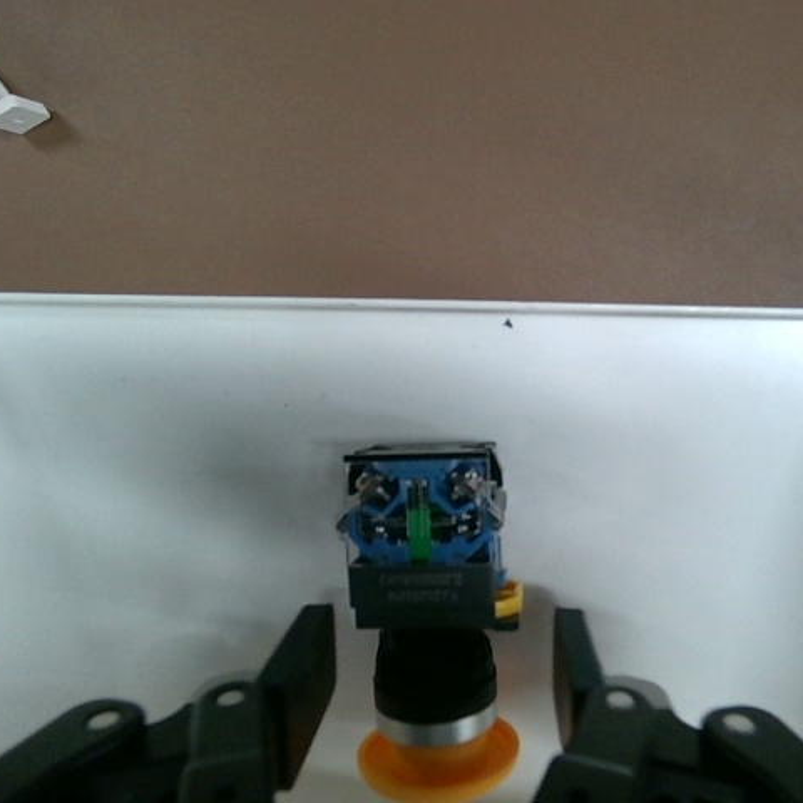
Find the left/right offset of the white curved plastic strip near (0, 109) relative to the tips of the gripper. (Unit: cm) No need to be exact. Format: JSON Use signs: + is left.
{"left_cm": 27}
On the wrist camera, does the arm need to shift up or down to be pointed dead at the white curved plastic strip near (0, 109)? Format: JSON
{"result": "up"}
What distance separates the white curved plastic strip near (0, 109) from the camera in cm? No need to be exact. Format: JSON
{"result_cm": 37}
